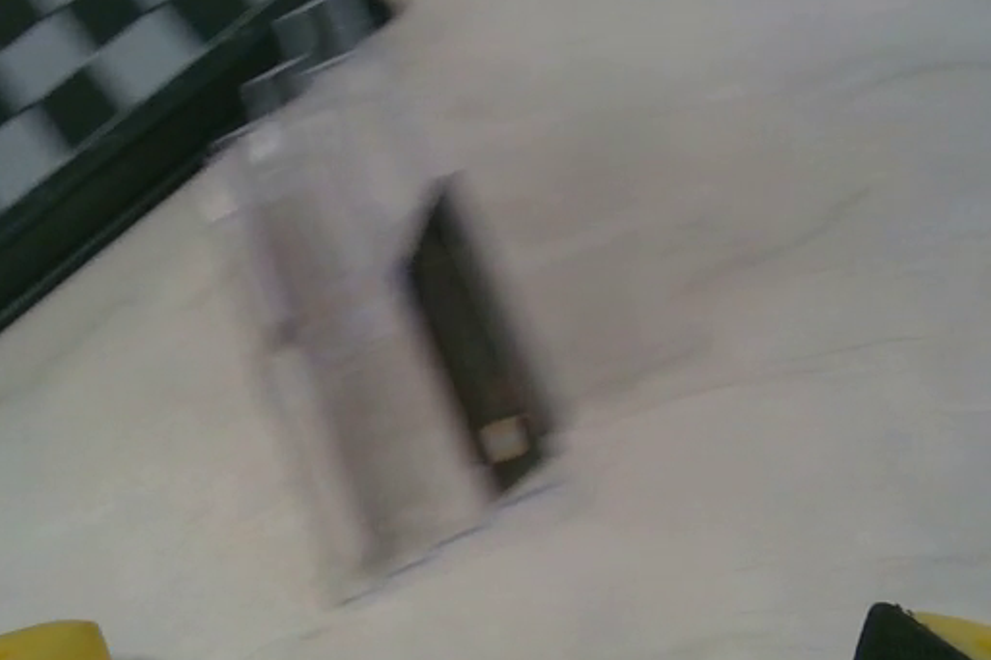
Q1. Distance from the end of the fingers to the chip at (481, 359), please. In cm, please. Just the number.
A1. 13.3

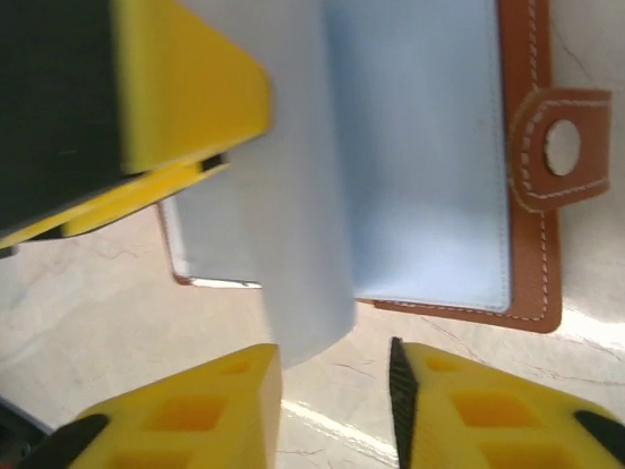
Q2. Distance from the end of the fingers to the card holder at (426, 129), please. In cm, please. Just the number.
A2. 6.8

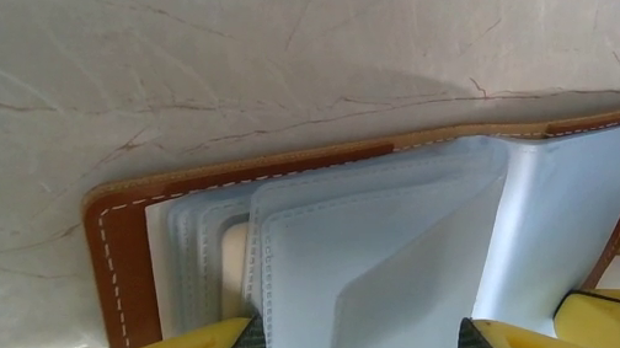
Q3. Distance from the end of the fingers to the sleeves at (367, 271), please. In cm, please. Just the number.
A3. 1.5

